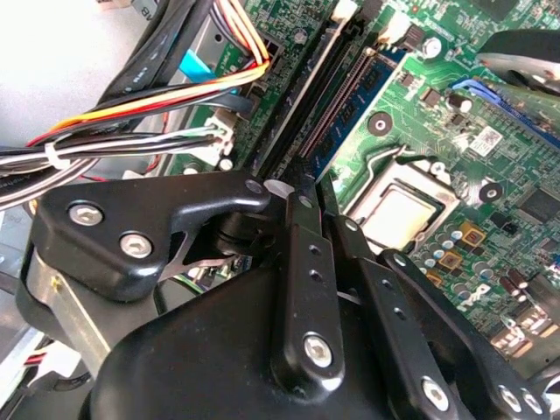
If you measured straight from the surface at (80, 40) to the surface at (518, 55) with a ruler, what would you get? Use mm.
The surface at (80, 40) and the surface at (518, 55) are 186 millimetres apart.
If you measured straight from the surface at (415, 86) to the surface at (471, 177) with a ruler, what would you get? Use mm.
The surface at (415, 86) and the surface at (471, 177) are 61 millimetres apart.
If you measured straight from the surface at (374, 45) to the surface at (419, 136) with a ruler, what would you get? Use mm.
The surface at (374, 45) and the surface at (419, 136) are 53 millimetres apart.
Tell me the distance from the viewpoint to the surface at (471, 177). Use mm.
From where the picture was taken, the surface at (471, 177) is about 184 millimetres away.
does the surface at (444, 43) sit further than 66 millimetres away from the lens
yes
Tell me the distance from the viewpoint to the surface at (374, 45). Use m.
The distance from the camera to the surface at (374, 45) is 0.143 metres.
